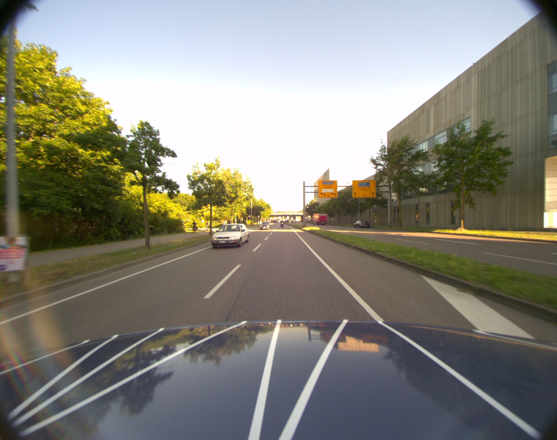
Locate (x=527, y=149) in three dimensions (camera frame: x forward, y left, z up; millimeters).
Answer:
(20251, -25680, 7542)

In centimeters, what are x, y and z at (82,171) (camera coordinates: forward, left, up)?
(1388, 1399, 355)

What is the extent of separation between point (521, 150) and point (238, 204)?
33600mm

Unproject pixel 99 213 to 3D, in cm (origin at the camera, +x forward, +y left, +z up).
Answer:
(1428, 1314, 67)

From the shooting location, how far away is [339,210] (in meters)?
58.8

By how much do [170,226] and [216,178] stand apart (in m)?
12.0

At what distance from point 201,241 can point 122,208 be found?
21.6 ft

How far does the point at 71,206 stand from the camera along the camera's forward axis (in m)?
11.8

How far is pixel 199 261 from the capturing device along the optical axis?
838 cm

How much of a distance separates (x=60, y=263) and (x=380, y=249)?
13236 mm

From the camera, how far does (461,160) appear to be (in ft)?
63.4

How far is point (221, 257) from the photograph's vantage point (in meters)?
9.04

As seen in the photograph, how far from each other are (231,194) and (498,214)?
33468mm

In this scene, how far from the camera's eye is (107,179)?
13103 millimetres

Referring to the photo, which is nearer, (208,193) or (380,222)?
(208,193)

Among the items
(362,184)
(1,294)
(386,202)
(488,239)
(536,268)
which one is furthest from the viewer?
(386,202)

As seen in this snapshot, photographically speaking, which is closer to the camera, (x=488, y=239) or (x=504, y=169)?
(x=488, y=239)

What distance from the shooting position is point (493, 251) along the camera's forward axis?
974 centimetres

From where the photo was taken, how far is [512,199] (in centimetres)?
2167

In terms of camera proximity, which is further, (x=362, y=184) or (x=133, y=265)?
(x=362, y=184)

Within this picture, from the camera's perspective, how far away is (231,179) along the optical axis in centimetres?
2772

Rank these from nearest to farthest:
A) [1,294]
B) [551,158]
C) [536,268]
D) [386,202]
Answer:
[1,294] < [536,268] < [551,158] < [386,202]

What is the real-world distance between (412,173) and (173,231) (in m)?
34.5
